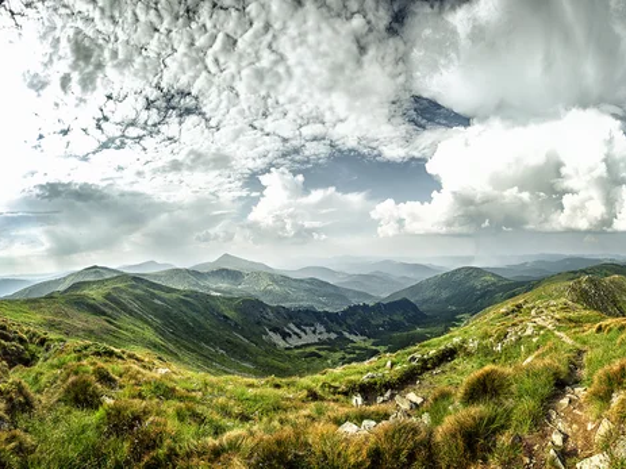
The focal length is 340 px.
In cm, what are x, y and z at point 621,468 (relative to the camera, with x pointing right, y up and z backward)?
(501, -382, -567)

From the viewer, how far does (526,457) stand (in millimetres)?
6778

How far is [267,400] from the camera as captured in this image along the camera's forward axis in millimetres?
15577

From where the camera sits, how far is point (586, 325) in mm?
24642

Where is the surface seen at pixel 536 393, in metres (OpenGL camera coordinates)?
(5.61, -4.04, -8.69)

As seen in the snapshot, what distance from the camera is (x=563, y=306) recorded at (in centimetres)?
4458

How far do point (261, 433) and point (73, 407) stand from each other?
7.48 m

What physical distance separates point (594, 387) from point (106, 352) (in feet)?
90.5

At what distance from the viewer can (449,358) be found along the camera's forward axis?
23.5 meters

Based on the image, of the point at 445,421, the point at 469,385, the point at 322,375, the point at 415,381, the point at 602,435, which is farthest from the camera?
the point at 322,375

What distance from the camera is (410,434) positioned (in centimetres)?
752

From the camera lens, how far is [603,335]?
16.5m

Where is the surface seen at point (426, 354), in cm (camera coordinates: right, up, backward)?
(800, -857, -2416)

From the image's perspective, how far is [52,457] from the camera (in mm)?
7743

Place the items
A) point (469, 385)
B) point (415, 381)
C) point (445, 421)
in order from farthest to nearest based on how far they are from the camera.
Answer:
1. point (415, 381)
2. point (469, 385)
3. point (445, 421)

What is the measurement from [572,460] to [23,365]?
93.4 feet

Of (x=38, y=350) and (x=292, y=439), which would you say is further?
(x=38, y=350)

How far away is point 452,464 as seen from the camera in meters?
6.93

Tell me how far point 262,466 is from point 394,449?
2.84m

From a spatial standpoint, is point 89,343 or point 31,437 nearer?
point 31,437

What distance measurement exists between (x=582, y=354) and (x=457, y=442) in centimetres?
1034

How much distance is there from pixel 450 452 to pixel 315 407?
735cm

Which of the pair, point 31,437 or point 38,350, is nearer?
point 31,437
